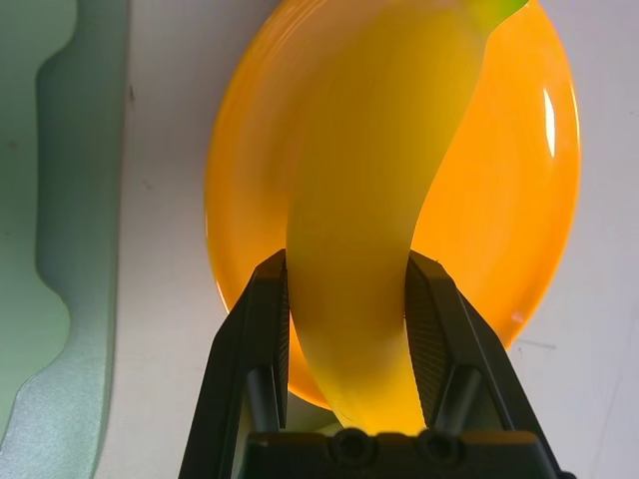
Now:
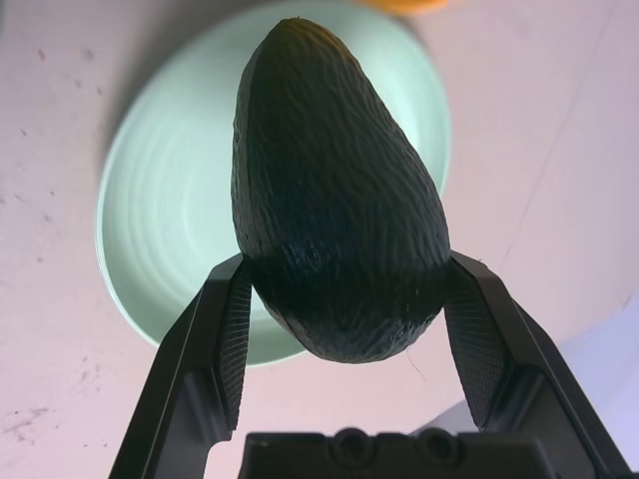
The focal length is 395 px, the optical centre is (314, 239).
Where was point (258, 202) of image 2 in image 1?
moved
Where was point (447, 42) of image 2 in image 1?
hidden
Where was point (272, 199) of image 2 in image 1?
moved
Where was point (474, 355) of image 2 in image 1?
on the gripper
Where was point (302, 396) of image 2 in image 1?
out of view
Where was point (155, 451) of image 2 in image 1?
on the gripper
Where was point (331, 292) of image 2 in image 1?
moved
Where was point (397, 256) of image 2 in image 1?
moved
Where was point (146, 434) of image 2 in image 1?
on the gripper
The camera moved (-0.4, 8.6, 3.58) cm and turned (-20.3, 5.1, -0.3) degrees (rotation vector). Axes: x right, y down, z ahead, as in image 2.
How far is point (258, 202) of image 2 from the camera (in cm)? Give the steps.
Match in image 1: it moved, so can't triangulate
Depth by eye ~ 9.9 cm
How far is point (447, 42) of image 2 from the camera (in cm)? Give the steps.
Match in image 1: hidden, so can't triangulate
Depth by eye ~ 20.0 cm
